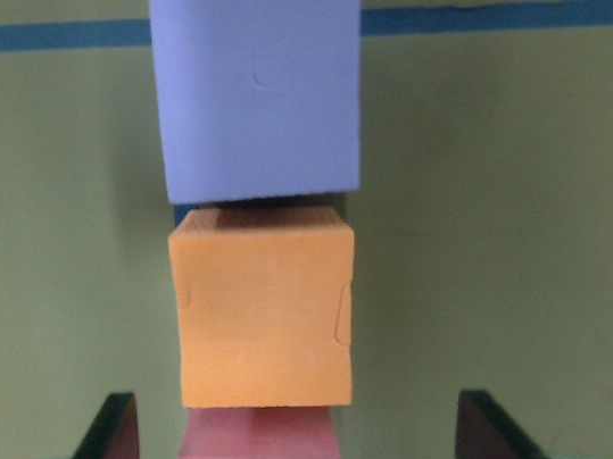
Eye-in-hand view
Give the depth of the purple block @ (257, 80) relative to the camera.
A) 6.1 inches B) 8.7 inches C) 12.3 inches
A)
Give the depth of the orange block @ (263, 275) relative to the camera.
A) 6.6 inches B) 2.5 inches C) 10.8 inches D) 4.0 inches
A)
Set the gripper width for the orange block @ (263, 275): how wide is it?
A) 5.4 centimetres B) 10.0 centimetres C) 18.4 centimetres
A)
